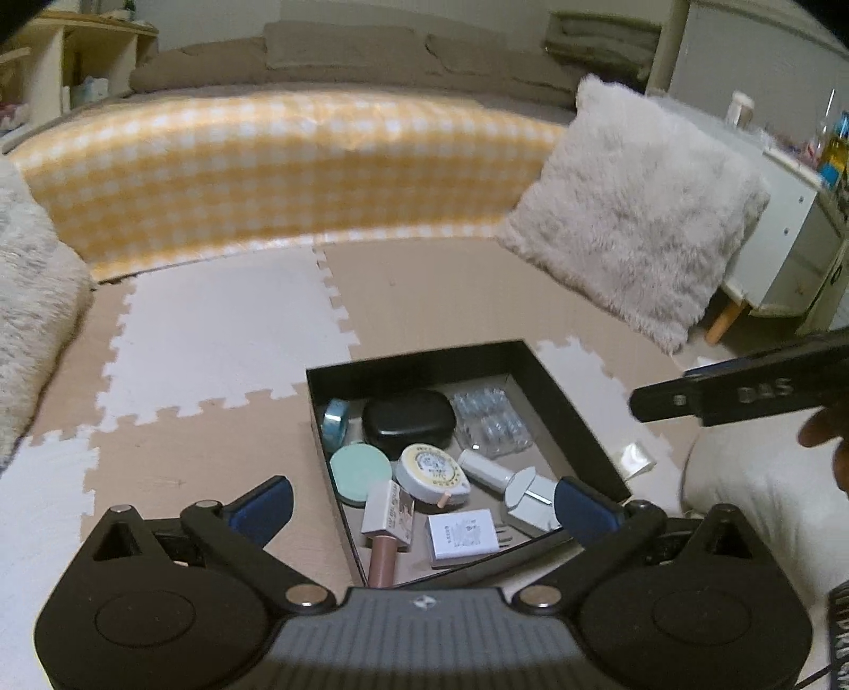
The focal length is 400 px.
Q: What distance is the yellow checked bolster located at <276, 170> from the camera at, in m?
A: 0.435 meters
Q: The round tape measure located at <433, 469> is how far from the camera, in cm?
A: 29.0 centimeters
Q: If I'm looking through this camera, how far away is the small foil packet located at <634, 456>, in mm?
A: 354 millimeters
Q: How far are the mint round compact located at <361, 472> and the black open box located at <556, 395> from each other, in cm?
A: 17.1 centimeters
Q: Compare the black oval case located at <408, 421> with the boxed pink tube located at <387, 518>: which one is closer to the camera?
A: the boxed pink tube
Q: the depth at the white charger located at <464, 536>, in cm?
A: 25.9 centimeters
